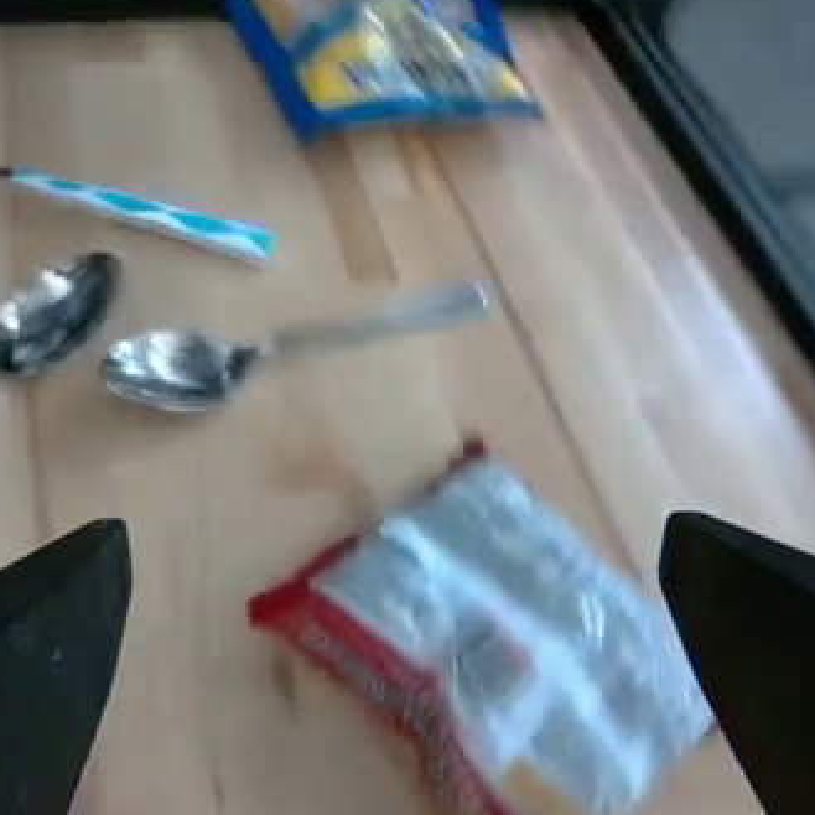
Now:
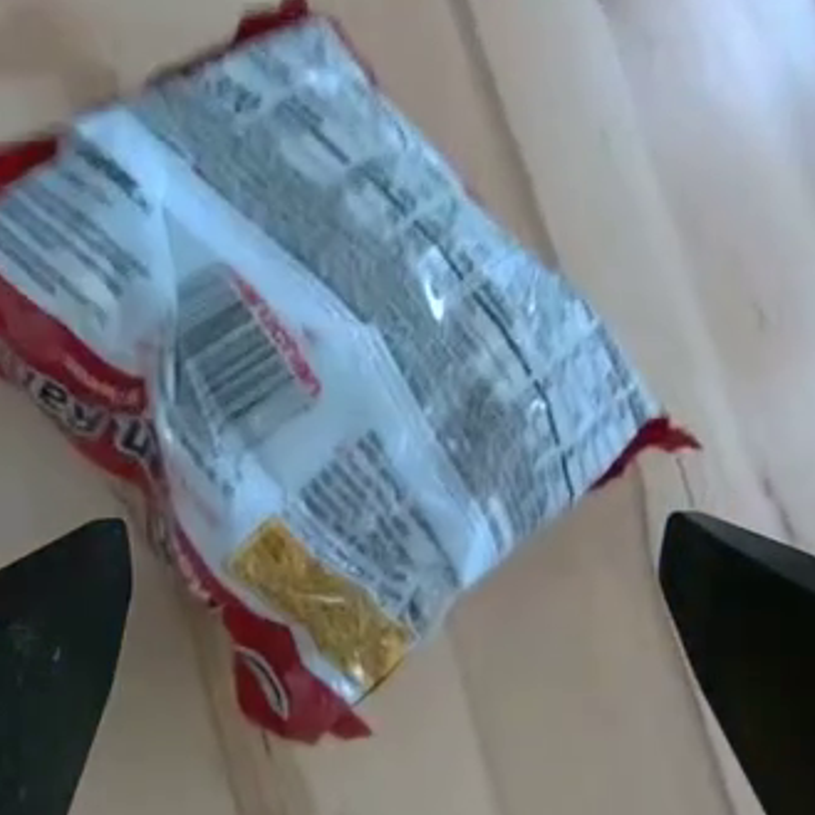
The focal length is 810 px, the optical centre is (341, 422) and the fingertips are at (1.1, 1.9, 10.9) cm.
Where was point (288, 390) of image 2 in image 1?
[520, 676]
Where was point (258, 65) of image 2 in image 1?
[472, 490]
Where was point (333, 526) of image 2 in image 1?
[554, 758]
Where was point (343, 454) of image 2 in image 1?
[556, 714]
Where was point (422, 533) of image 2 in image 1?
[606, 763]
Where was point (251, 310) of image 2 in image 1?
[497, 631]
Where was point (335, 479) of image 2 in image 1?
[553, 729]
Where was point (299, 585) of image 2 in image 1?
[538, 797]
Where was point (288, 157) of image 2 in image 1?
[502, 543]
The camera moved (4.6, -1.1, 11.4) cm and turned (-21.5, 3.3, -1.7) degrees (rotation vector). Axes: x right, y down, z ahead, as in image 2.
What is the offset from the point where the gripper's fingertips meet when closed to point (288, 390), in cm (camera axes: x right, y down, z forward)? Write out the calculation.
In image 1: (520, 676)
Lens distortion: small
With the camera's turn undone = (520, 676) rotated by (21.5, -3.3, 1.7) degrees = (462, 367)
Disparity in x = 462 - 288 = 174 px
Pixels from centre = 462 - 341 = 121 px
Depth = (focal length * move right - pixels from centre * move ahead) / disparity = (810 * 4.6 - 121 * 11.4) / 174 = (3726 - 1379.4) / 174 = 2346.6 / 174 = 13.5 cm
Right of the camera = (x - centre x) * depth / focal length = (288 - 341) * 13.5 / 810 = -0.9 cm
Down from the camera = (y - centre y) * depth / focal length = (390 - 422) * 13.5 / 810 = -0.5 cm
From the fingertips = (right, down, depth) - fingertips = (-0.9, -0.5, 13.5) - (1.1, 1.9, 10.9) = (-2.0, -2.4, 2.6) cm
Would the fingertips close on that exact spot? no
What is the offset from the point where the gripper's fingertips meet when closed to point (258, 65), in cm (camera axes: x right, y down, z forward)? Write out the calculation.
In image 1: (472, 490)
Lens distortion: small
With the camera's turn undone = (472, 490) rotated by (21.5, -3.3, 1.7) degrees = (431, 183)
Disparity in x = 431 - 258 = 173 px
Pixels from centre = 431 - 341 = 90 px
Depth = (focal length * move right - pixels from centre * move ahead) / disparity = (810 * 4.6 - 90 * 11.4) / 173 = (3726 - 1026) / 173 = 2700 / 173 = 15.6 cm
Right of the camera = (x - centre x) * depth / focal length = (258 - 341) * 15.6 / 810 = -1.6 cm
Down from the camera = (y - centre y) * depth / focal length = (65 - 422) * 15.6 / 810 = -6.9 cm
From the fingertips = (right, down, depth) - fingertips = (-1.6, -6.9, 15.6) - (1.1, 1.9, 10.9) = (-2.7, -8.8, 4.7) cm
Would the fingertips close on that exact spot? no
